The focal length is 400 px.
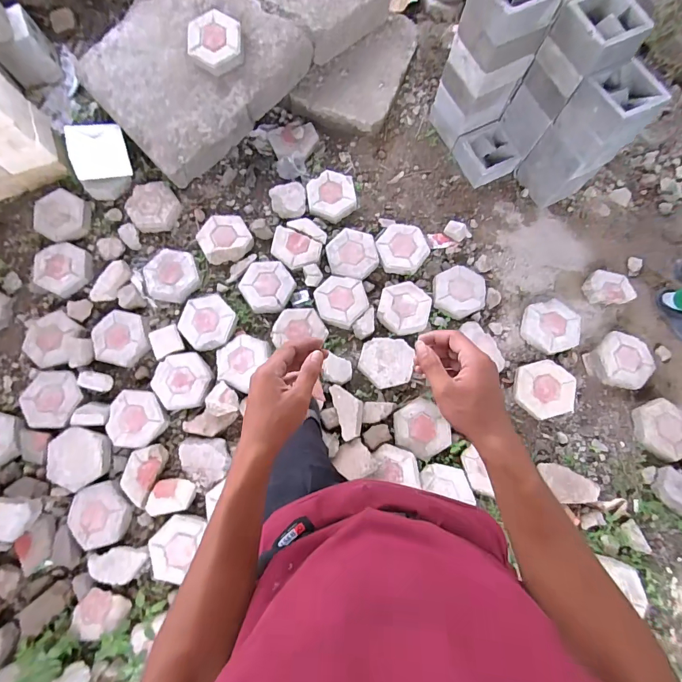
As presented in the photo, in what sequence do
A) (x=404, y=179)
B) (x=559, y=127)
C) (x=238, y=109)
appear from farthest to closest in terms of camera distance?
(x=404, y=179)
(x=238, y=109)
(x=559, y=127)

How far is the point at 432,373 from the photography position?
1.419ft

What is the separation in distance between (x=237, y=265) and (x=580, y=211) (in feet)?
4.732

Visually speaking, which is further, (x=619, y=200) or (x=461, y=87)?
(x=619, y=200)

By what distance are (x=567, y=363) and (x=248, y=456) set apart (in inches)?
56.39

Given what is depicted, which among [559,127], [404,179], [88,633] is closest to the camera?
[88,633]

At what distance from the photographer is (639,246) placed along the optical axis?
160.4 cm

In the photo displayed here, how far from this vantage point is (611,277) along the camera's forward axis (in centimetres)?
152.4

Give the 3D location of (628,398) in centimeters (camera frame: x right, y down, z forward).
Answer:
(106.9, 21.5, 147.0)

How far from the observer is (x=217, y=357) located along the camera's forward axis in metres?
1.490

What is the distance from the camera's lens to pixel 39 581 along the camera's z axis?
4.280ft

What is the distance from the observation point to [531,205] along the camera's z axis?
65.30 inches

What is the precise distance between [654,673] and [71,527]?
1574 mm

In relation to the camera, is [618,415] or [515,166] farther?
[515,166]

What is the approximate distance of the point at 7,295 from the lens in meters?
1.585

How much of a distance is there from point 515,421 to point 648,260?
0.860m

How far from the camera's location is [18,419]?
56.25 inches

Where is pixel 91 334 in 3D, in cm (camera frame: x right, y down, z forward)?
(-94.0, -2.5, 149.0)

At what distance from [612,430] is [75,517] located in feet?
6.217

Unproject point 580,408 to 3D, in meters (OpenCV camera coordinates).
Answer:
(0.878, 0.248, 1.446)

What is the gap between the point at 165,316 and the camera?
1561 mm

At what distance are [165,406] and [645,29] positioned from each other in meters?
1.930
